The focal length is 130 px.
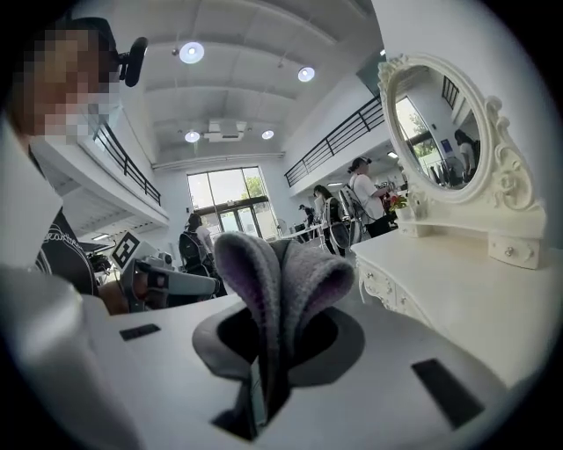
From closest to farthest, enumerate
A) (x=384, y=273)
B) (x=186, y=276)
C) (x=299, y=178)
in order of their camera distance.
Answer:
1. (x=186, y=276)
2. (x=384, y=273)
3. (x=299, y=178)

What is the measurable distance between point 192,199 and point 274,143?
471.9cm

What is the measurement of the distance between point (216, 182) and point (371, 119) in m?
6.110

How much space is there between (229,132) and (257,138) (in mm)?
1792

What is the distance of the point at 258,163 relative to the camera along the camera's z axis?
6.137m

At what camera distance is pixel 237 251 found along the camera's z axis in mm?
62

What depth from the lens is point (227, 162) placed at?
17.850ft

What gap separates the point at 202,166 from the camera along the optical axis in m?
4.995

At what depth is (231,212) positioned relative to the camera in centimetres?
551.5

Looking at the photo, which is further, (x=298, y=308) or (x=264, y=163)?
(x=264, y=163)

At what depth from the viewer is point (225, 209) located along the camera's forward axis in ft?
17.634

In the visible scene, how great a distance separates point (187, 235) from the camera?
1650mm

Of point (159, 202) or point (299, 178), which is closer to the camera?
point (159, 202)

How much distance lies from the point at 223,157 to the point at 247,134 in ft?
4.916

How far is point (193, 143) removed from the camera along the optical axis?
4.439m

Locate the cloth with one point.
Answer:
[280, 274]

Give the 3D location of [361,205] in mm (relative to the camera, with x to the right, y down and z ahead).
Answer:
(1046, -223, 1550)

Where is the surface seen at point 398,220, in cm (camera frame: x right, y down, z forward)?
(70.4, -1.4, 63.8)
